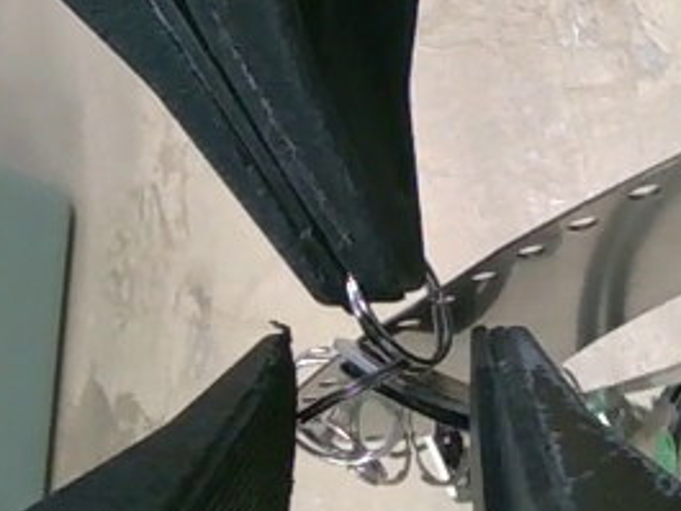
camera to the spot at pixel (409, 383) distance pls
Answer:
Approx. 16.2 cm
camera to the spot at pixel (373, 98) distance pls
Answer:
Approx. 14.4 cm
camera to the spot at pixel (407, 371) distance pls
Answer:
Approx. 16.1 cm
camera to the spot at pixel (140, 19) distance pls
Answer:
Approx. 12.4 cm
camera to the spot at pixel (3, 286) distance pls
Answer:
Approx. 57.5 cm
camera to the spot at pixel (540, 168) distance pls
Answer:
Approx. 43.9 cm
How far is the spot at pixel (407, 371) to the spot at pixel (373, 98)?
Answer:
Approx. 4.1 cm
